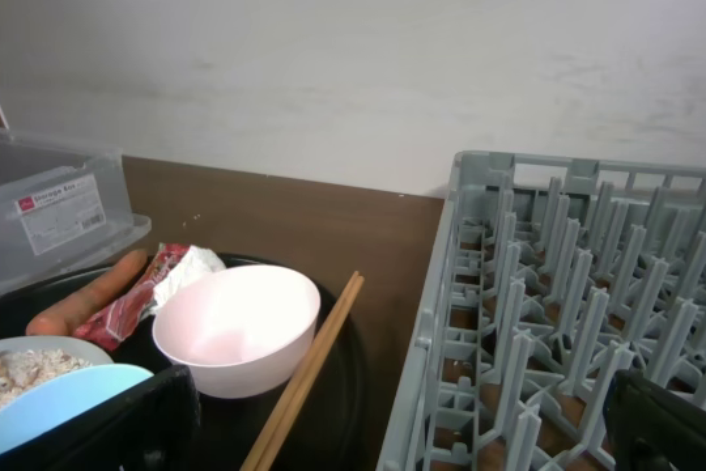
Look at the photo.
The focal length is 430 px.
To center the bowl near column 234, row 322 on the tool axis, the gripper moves 13.9 cm to the left and 14.9 cm down.
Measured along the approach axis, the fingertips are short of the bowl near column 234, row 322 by 22.6 cm.
